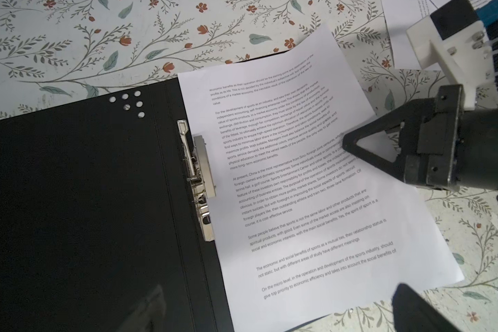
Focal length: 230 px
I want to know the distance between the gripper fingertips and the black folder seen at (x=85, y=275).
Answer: The separation between the fingertips and the black folder measures 243 millimeters.
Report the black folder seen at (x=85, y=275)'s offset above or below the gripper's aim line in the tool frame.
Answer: The up/down move of the end effector in its own frame that lines it up with the black folder seen at (x=85, y=275) is 109 millimeters down.
